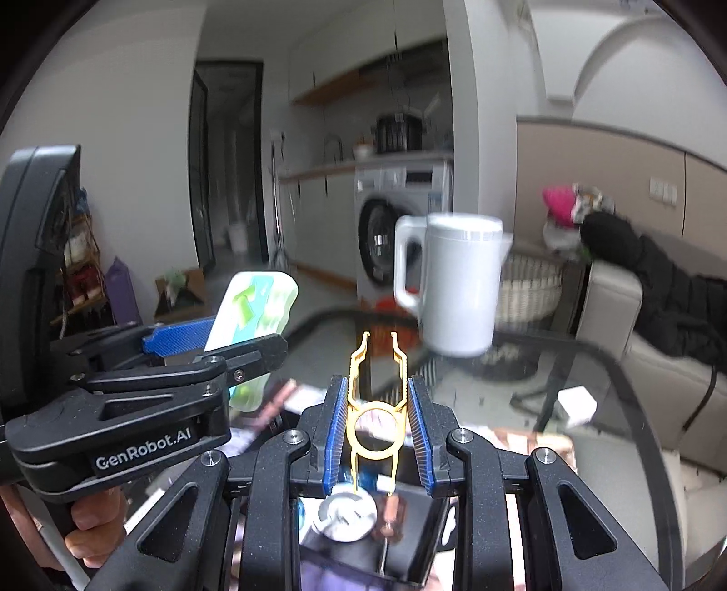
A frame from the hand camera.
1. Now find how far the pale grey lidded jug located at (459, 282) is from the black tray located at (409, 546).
They're about 0.367 m apart.
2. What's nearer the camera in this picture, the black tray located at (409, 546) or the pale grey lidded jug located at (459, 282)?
Should be the black tray.
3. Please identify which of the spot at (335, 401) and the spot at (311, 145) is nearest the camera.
Looks like the spot at (335, 401).
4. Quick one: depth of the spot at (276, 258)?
It's about 2.432 m away.
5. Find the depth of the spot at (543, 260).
1.044 m from the camera.
